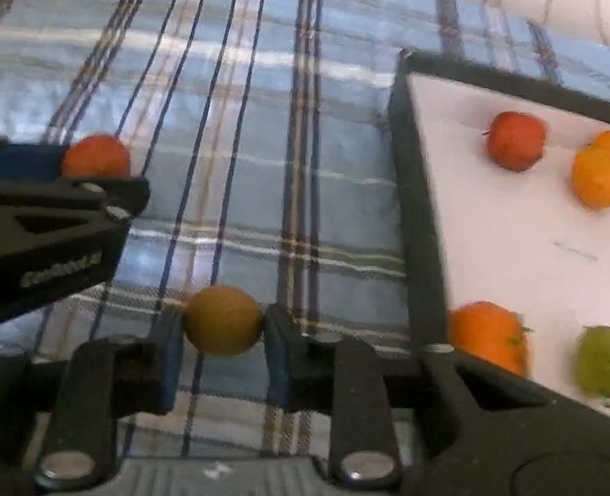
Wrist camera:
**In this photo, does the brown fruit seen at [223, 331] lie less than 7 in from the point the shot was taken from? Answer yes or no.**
yes

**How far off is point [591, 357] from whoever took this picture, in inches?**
7.3 in

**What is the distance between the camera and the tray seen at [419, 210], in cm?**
20.1 cm

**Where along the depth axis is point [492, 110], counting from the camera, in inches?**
10.8 in

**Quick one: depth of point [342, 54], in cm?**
31.4 cm

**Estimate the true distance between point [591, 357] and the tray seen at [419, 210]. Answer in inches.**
3.8 in

